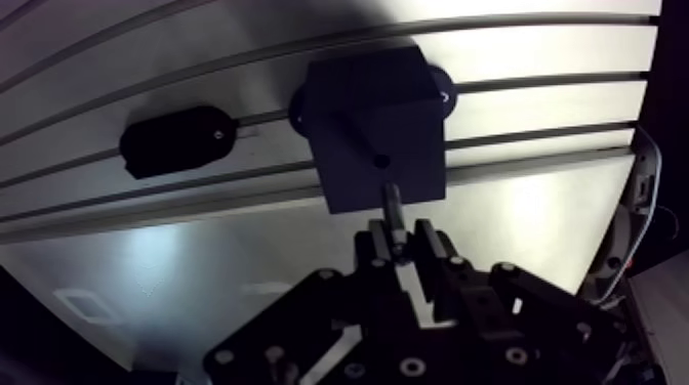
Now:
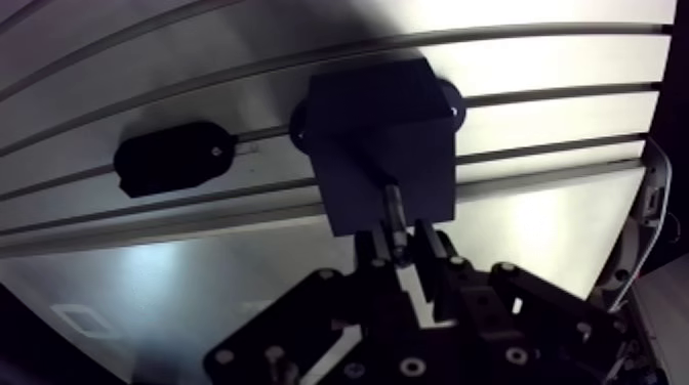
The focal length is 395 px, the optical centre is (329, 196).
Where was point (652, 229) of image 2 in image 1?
[643, 217]
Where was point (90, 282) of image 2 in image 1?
[94, 266]
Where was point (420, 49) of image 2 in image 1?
[413, 37]
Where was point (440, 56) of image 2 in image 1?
[431, 44]
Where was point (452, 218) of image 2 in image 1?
[443, 199]
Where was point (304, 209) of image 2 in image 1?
[302, 191]
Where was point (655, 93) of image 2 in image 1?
[643, 83]
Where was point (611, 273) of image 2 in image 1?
[603, 261]
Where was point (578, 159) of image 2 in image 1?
[568, 145]
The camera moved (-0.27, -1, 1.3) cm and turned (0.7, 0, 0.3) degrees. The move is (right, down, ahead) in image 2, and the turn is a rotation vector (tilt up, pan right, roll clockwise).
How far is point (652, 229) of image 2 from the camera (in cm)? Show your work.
Match in image 1: (643, 217)
Lens distortion: too large to triangulate
Depth by eye ≈ 29.9 cm
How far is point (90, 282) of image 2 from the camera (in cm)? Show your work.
Match in image 1: (94, 266)
Lens distortion: too large to triangulate
Depth by eye ≈ 39.6 cm
